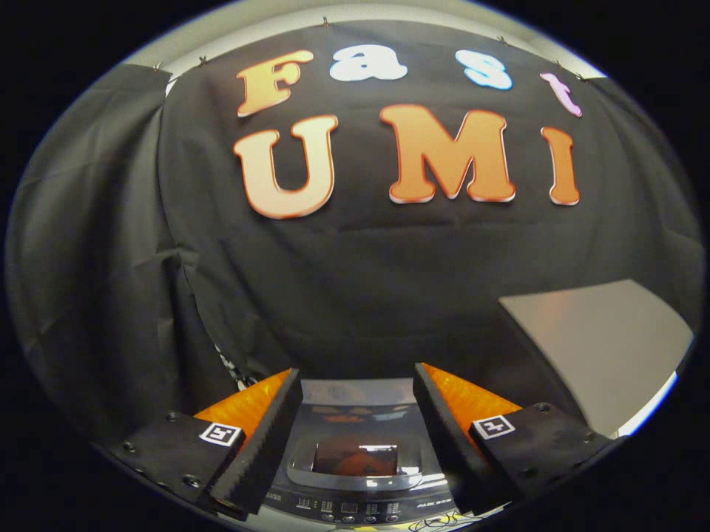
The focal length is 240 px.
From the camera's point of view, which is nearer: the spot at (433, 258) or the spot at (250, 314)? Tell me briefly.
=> Going with the spot at (433, 258).
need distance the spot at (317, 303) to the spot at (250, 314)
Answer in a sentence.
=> It's about 0.271 m.
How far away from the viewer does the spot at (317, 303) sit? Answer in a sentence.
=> The spot at (317, 303) sits about 0.711 m away.
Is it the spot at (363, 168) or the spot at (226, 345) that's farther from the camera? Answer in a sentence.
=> It's the spot at (226, 345).
